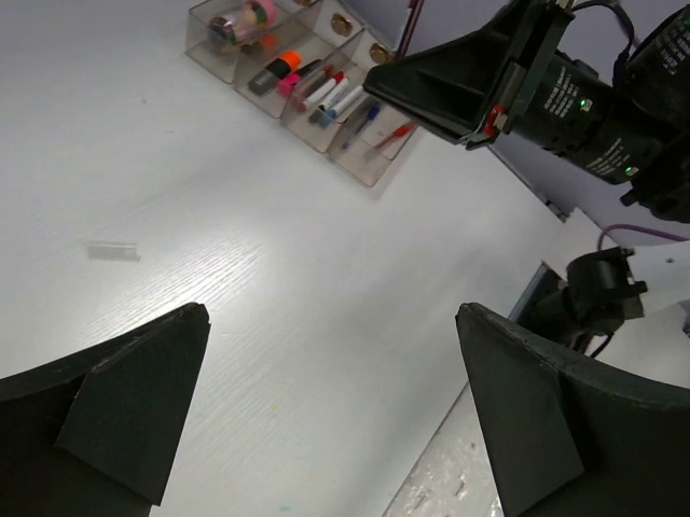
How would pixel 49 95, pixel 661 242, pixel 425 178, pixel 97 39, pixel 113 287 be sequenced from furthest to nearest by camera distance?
pixel 661 242
pixel 425 178
pixel 97 39
pixel 49 95
pixel 113 287

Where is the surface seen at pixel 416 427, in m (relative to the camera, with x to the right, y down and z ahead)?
(0.072, 0.170, 0.439)

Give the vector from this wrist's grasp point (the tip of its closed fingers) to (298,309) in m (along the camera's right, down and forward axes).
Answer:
(-0.047, 0.031, 0.298)

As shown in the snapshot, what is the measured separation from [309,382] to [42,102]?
1.325ft

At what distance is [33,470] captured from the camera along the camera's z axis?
69 millimetres

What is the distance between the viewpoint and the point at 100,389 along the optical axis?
0.282ft

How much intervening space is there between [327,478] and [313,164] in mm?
372

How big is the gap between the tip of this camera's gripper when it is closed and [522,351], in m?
0.070

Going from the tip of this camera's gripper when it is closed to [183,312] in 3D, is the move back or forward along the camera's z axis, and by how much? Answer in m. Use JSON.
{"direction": "back", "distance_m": 0.018}

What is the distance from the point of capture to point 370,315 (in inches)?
18.90

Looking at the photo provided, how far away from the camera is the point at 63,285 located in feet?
1.196

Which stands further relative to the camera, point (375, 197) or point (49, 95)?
point (375, 197)

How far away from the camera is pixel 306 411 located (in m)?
0.400

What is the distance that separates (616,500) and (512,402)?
36mm

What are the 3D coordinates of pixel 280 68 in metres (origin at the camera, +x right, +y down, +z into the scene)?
(-0.095, -0.277, 0.591)

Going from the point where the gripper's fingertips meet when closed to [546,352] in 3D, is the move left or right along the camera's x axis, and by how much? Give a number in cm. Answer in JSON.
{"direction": "right", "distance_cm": 5.1}

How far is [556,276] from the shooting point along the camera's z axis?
641 mm

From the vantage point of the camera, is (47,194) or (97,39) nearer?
(47,194)

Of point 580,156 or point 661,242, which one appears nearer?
point 580,156

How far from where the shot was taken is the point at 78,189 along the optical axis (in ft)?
1.347

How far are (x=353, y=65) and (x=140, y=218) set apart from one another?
17.45 inches

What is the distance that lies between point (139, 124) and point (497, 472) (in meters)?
0.504

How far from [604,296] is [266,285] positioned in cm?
36.9

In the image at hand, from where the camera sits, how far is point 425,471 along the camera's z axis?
1.374ft

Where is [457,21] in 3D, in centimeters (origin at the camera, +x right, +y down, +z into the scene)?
(18.9, -42.0, 71.9)

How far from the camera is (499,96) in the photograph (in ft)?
0.893

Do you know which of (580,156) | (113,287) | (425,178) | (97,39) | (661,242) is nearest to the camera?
(580,156)
